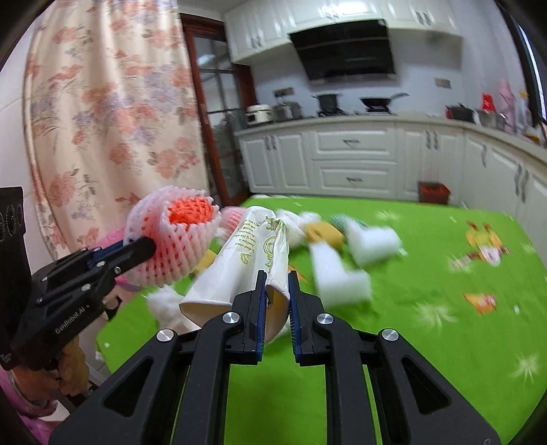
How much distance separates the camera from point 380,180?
60.70 inches

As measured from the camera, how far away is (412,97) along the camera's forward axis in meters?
1.411

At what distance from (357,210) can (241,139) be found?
185.9 cm

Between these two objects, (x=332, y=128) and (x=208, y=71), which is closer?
(x=332, y=128)

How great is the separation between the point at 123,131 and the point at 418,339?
0.833 meters

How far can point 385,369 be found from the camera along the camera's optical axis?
0.169 feet

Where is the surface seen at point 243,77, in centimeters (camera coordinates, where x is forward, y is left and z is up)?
(206.7, 37.5, 179.8)

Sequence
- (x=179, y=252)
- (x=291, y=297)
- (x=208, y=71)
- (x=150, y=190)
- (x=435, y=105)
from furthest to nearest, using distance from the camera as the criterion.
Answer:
(x=208, y=71) > (x=435, y=105) > (x=150, y=190) > (x=179, y=252) > (x=291, y=297)

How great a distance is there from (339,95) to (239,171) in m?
1.406

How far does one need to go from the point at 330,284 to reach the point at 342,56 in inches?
81.90

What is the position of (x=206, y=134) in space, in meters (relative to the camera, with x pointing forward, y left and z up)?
(1.861, 0.675, 0.900)

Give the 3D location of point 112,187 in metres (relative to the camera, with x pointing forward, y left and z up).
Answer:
(0.525, 0.524, 0.127)

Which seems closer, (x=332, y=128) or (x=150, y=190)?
(x=150, y=190)

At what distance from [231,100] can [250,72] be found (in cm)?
47.1

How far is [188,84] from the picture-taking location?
0.679 metres

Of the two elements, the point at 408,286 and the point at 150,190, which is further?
the point at 150,190

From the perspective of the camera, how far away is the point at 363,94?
5.444 ft

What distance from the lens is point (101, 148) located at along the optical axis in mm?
464

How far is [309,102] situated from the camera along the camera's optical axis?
6.494 ft

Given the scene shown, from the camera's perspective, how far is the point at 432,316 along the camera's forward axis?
19.2 cm

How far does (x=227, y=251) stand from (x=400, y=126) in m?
1.661

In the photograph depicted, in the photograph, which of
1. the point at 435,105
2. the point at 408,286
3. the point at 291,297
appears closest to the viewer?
the point at 291,297

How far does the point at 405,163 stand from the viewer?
1364mm
